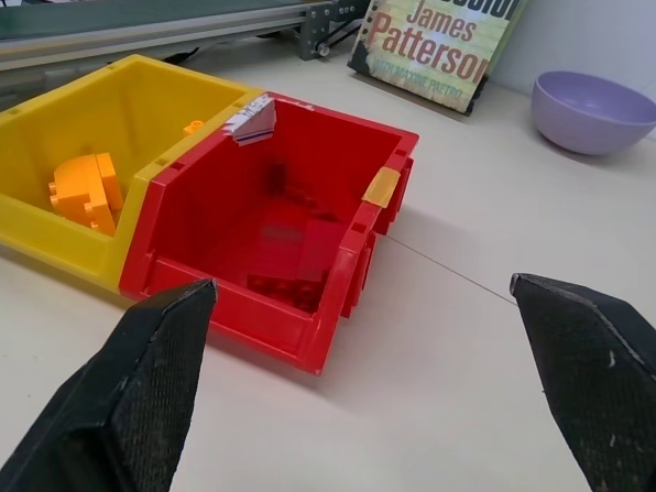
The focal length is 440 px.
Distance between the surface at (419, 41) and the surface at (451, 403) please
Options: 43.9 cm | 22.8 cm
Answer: 43.9 cm
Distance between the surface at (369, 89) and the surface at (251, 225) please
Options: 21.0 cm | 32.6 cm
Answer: 32.6 cm
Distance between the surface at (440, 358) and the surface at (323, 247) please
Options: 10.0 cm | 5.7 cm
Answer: 10.0 cm
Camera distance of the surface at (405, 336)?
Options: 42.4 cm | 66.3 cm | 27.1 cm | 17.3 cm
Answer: 27.1 cm
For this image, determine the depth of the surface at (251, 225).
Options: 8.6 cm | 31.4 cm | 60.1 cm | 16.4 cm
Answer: 31.4 cm
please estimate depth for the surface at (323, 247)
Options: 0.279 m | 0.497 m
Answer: 0.279 m
